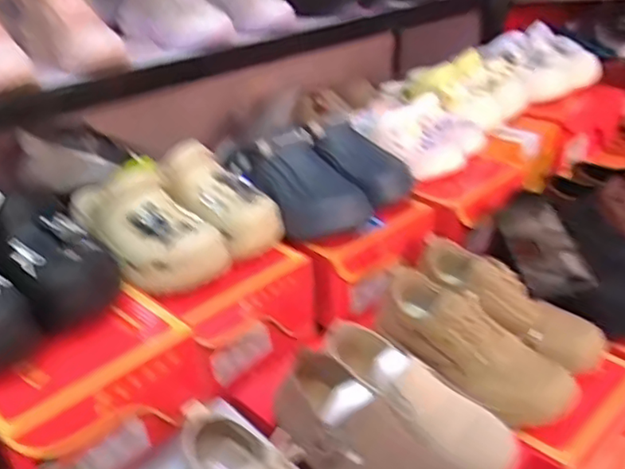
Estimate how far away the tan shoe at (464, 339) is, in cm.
64.7
